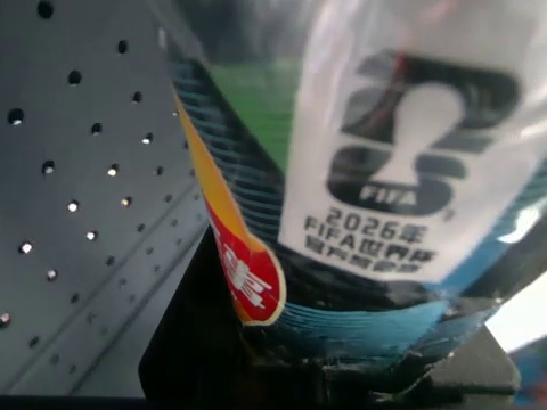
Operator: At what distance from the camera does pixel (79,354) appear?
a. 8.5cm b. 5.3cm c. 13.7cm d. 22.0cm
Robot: d
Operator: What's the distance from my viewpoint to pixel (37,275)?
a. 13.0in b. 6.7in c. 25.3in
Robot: b
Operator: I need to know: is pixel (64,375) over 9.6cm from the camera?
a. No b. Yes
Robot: b
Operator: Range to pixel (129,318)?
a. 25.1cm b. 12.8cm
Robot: a
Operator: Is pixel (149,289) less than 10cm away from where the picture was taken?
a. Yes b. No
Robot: b
